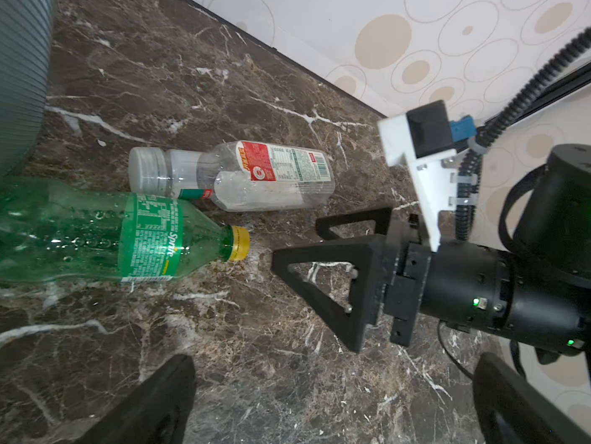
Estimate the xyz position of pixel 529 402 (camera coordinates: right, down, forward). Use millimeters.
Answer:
(60, 43, 66)

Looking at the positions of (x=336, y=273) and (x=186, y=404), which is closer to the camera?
(x=186, y=404)

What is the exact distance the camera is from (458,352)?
489 millimetres

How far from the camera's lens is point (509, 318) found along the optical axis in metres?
0.166

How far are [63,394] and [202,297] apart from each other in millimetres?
102

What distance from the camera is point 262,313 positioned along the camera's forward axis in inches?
11.92

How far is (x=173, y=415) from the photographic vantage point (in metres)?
0.091

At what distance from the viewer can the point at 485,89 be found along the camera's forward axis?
0.602m

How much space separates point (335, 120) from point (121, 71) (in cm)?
31.0

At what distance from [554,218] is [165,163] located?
0.896ft

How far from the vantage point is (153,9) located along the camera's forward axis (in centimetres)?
34.4

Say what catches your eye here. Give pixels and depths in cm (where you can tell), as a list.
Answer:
- green bottle [77,231]: 19.2 cm
- clear bottle [263,177]

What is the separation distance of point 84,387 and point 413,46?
0.623 metres

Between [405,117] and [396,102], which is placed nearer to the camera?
[405,117]

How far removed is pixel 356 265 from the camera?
6.48 inches

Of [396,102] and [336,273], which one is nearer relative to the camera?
[336,273]

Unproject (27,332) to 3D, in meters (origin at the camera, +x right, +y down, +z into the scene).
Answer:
(-0.171, 0.066, 0.209)

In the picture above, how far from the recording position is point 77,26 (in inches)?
11.36
